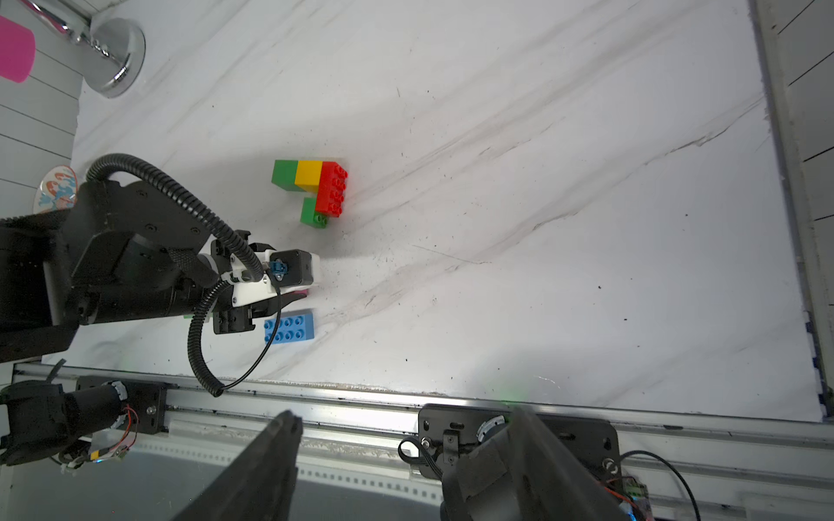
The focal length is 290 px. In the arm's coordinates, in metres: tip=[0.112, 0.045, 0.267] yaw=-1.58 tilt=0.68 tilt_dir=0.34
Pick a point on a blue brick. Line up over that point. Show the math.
Blue brick: at (296, 322)
Where the gripper would land: (466, 347)
Error right in the image ≈ -0.214 m
Error up in the image ≈ 0.025 m
Image right, in the arm's axes = (cos(yaw), sin(yaw)) = (cos(-1.58), sin(-1.58)) = (-0.009, -1.000)
Image up, in the arm's axes = (-sin(yaw), cos(yaw)) = (1.000, -0.009)
Move = error right × image right + error up × image up = -0.214 × (-0.009, -1.000) + 0.025 × (1.000, -0.009) = (0.027, 0.214) m
Target = tip + move = (0.112, 0.045) + (0.027, 0.214) = (0.139, 0.259) m
Length of the move = √(0.027² + 0.214²) = 0.216 m
Already lined up (within 0.02 m)? 0.216 ≥ 0.02, so no
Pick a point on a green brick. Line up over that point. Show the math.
Green brick: at (285, 167)
Where the gripper would land: (466, 347)
Error right in the image ≈ -0.236 m
Error up in the image ≈ 0.221 m
Image right, in the arm's axes = (cos(yaw), sin(yaw)) = (cos(-1.58), sin(-1.58)) = (-0.009, -1.000)
Image up, in the arm's axes = (-sin(yaw), cos(yaw)) = (1.000, -0.009)
Move = error right × image right + error up × image up = -0.236 × (-0.009, -1.000) + 0.221 × (1.000, -0.009) = (0.223, 0.234) m
Target = tip + move = (0.112, 0.045) + (0.223, 0.234) = (0.335, 0.279) m
Length of the move = √(0.223² + 0.234²) = 0.323 m
Already lined up (within 0.02 m)? 0.323 ≥ 0.02, so no
